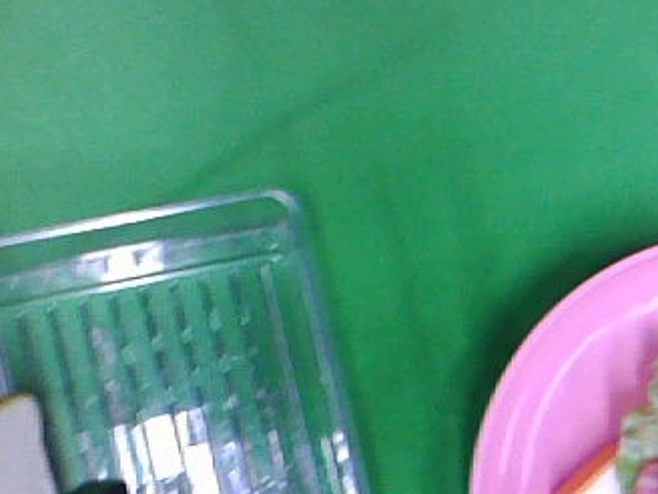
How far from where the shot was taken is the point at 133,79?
1.248ft

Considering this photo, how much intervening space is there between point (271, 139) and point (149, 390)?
10.4 cm

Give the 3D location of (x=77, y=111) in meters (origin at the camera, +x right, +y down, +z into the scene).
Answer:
(-0.092, -0.050, 0.379)

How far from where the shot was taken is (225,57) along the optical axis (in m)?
0.383

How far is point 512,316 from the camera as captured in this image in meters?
0.378

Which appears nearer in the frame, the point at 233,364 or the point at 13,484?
the point at 13,484

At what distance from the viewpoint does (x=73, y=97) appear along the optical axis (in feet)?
1.243

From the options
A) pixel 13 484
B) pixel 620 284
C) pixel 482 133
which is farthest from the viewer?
pixel 482 133

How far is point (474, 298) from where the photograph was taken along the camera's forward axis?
0.378m

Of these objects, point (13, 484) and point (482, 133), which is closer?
point (13, 484)

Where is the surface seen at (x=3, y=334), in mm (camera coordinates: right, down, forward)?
(-117, 32, 371)

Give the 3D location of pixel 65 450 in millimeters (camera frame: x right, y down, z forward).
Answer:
(-95, 74, 368)

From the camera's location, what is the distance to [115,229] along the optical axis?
14.72 inches

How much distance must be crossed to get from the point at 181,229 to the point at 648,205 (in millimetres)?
181

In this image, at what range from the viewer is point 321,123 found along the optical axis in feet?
1.251

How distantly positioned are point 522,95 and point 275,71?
0.315 ft

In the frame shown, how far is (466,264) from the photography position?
37.9cm

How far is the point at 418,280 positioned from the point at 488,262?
0.028m

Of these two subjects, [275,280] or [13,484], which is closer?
[13,484]

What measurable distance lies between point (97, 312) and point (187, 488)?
73 mm

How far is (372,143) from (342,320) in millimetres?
69

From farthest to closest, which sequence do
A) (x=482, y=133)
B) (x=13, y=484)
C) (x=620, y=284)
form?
(x=482, y=133) → (x=620, y=284) → (x=13, y=484)

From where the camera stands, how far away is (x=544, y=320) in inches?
13.56
